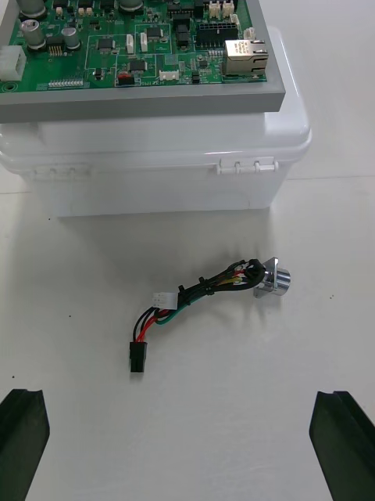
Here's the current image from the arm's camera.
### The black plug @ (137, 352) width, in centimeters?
About 1.3 cm across.

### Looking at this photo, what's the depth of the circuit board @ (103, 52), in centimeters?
20.6 cm from the camera.

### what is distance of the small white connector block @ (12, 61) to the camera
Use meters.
0.191 m.

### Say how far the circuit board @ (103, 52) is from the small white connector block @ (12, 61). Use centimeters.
Somewhere around 5.8 cm.

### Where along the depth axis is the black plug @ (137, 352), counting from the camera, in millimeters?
Maybe 266 mm.

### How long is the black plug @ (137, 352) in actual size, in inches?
Roughly 1.0 in.

